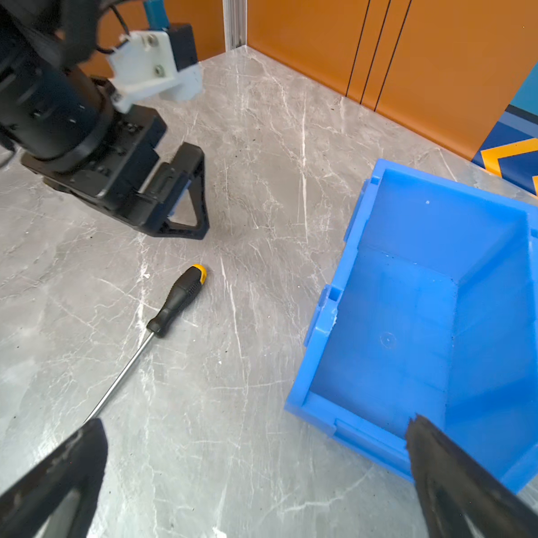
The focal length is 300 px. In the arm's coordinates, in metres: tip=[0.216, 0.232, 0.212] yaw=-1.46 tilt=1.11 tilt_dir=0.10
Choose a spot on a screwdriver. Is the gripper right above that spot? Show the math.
Screwdriver: pixel (187, 286)
Spot straight below the gripper: (252, 477)
Gap right in the image ≈ -0.071 m
Gap up in the image ≈ 0.161 m
Image right, in the arm's axes = (cos(yaw), sin(yaw)) = (cos(-1.46), sin(-1.46)) = (0.111, -0.994)
Image up, in the arm's axes = (-sin(yaw), cos(yaw)) = (0.994, 0.111)
Move = gap right * image right + gap up * image up = -0.071 * (0.111, -0.994) + 0.161 * (0.994, 0.111) = (0.152, 0.088) m
Target = tip + move = (0.216, 0.232) + (0.152, 0.088) = (0.368, 0.320) m
Distance to move = sqrt(0.152^2 + 0.088^2) = 0.176 m
Lined up (within 0.02 m)? 0.176 >= 0.02, so no
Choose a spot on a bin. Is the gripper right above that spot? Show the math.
Bin: pixel (429, 339)
Spot straight below the gripper: (252, 477)
Gap right in the image ≈ 0.190 m
Gap up in the image ≈ 0.113 m
Image right, in the arm's axes = (cos(yaw), sin(yaw)) = (cos(-1.46), sin(-1.46)) = (0.111, -0.994)
Image up, in the arm's axes = (-sin(yaw), cos(yaw)) = (0.994, 0.111)
Move = gap right * image right + gap up * image up = 0.190 * (0.111, -0.994) + 0.113 * (0.994, 0.111) = (0.133, -0.176) m
Target = tip + move = (0.216, 0.232) + (0.133, -0.176) = (0.349, 0.056) m
Distance to move = sqrt(0.133^2 + (-0.176)^2) = 0.221 m
Lined up (within 0.02 m)? 0.221 >= 0.02, so no
